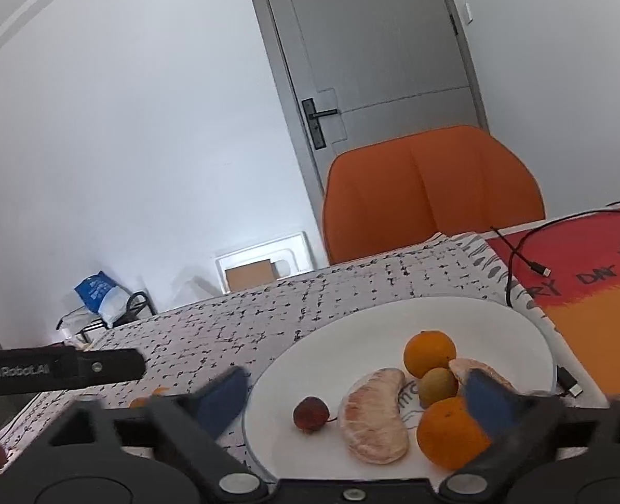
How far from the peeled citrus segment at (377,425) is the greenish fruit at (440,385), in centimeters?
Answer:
4.8 centimeters
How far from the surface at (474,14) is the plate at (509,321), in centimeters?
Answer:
156.0 centimeters
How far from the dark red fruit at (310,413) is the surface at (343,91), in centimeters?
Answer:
161.9 centimeters
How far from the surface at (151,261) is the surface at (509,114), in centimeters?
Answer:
183.7 centimeters
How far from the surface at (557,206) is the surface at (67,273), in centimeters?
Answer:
251.0 centimeters
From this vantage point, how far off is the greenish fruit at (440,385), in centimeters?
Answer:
22.6 centimeters
